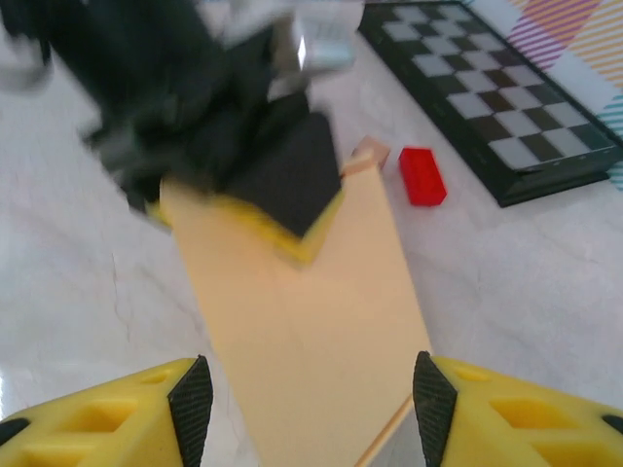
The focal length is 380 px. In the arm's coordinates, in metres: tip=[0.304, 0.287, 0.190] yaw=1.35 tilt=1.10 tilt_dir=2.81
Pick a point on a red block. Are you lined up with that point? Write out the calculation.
Red block: at (421, 176)
Going straight down, the gripper lands at: (270, 436)
Gap right in the image ≈ 0.146 m
Gap up in the image ≈ 0.244 m
Image right, in the arm's axes = (cos(yaw), sin(yaw)) = (cos(1.35), sin(1.35)) = (0.219, 0.976)
Image up, in the arm's axes = (-sin(yaw), cos(yaw)) = (-0.976, 0.219)
Move = gap right × image right + gap up × image up = 0.146 × (0.219, 0.976) + 0.244 × (-0.976, 0.219) = (-0.206, 0.196) m
Goal = tip + move = (0.304, 0.287) + (-0.206, 0.196) = (0.098, 0.483) m
Length of the move = √((-0.206)² + 0.196²) = 0.284 m
Lined up (within 0.02 m)? 0.284 ≥ 0.02, so no
